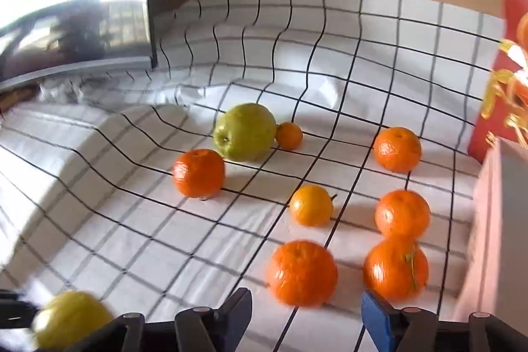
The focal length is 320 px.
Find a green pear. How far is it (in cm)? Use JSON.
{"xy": [245, 131], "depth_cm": 28.2}
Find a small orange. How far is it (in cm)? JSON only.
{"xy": [288, 136], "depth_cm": 32.1}
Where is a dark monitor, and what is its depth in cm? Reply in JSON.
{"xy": [67, 19], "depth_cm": 30.9}
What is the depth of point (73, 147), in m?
0.29
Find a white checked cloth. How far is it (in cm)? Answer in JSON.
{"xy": [152, 231], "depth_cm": 25.7}
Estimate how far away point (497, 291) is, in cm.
13.3
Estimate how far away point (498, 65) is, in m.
0.24
